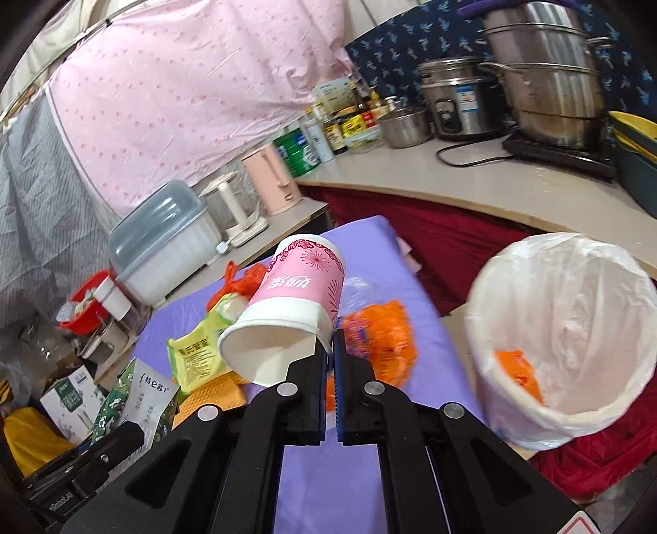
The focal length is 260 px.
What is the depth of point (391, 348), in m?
0.223
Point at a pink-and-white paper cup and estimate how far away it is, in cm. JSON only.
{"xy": [294, 304], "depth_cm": 11.5}
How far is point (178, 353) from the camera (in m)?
0.296
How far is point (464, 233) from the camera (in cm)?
49.3
